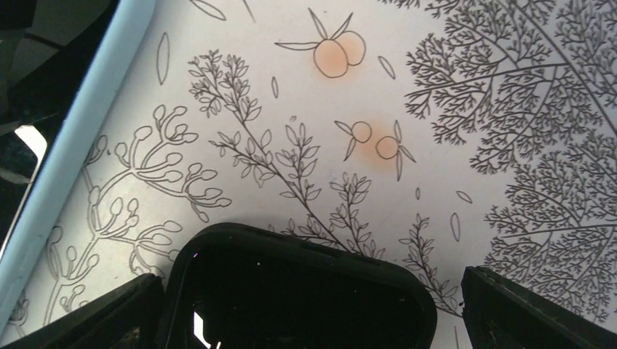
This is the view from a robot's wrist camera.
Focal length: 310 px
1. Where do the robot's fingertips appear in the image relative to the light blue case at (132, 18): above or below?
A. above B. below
B
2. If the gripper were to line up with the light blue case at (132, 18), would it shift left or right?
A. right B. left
B
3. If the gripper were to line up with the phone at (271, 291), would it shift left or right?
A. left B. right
A
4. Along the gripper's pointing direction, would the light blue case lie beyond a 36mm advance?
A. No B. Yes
A
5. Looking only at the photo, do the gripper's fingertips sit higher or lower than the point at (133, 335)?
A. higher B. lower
A
